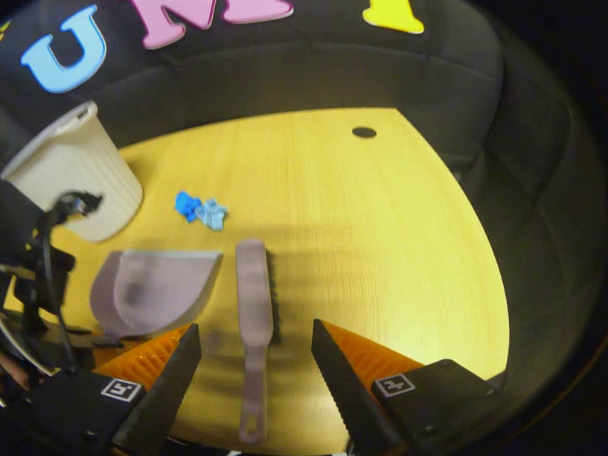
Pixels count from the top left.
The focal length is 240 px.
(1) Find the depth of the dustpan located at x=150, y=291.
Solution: Roughly 28.5 centimetres.
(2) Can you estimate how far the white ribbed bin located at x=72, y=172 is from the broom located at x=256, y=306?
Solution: Roughly 35.2 centimetres.
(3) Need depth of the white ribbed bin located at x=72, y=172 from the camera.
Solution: Roughly 22.0 centimetres.
